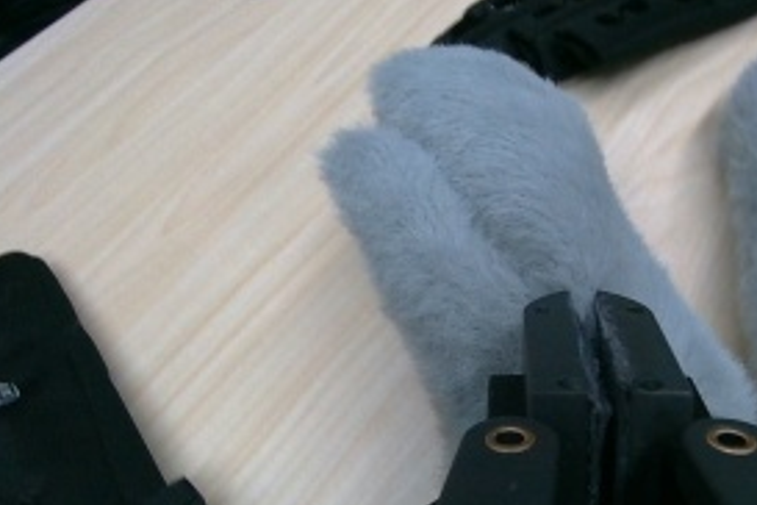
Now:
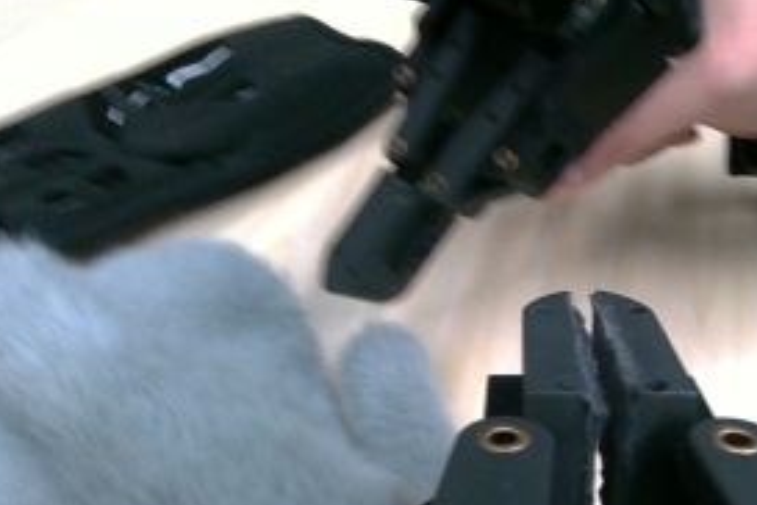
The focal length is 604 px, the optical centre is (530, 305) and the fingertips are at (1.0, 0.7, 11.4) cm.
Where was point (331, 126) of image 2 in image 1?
out of view
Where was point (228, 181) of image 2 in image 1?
[718, 16]
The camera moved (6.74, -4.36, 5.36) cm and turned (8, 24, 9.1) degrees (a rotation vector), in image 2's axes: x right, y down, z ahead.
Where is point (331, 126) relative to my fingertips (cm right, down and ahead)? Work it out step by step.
Match in image 1: out of view, so can't triangulate
Estimated depth ≈ 27.0 cm
Right of the camera = (x − centre x) × depth ÷ focal length = (331 − 530) × 27.0 ÷ 604 = -8.9 cm
Down from the camera = (y − centre y) × depth ÷ focal length = (126 − 305) × 27.0 ÷ 604 = -8.0 cm
Offset = (right, down, depth) − fingertips = (-8.9, -8.0, 27.0) − (1.0, 0.7, 11.4) = (-9.9, -8.7, 15.6) cm
Between the fingers? no
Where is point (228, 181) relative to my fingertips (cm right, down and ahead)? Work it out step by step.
Match in image 1: (718, 16)
Lens distortion: small
With the camera's turn undone = (718, 16) rotated by (-8, -24, -9.1) degrees = (419, 116)
Shift in x = 419 − 228 = 191 px
Pixels from centre = 419 − 530 = -111 px
Depth = (focal length × move right − pixels from centre × move ahead) ÷ shift = (604 × 6.74 − (-111) × 5.36) ÷ 191 = (4070.96 − (-594.96)) ÷ 191 = 4665.92 ÷ 191 = 24.4 cm
Right of the camera = (x − centre x) × depth ÷ focal length = (228 − 530) × 24.4 ÷ 604 = -12.2 cm
Down from the camera = (y − centre y) × depth ÷ focal length = (181 − 305) × 24.4 ÷ 604 = -5.0 cm
Offset = (right, down, depth) − fingertips = (-12.2, -5.0, 24.4) − (1.0, 0.7, 11.4) = (-13.2, -5.7, 13.0) cm
Between the fingers? no
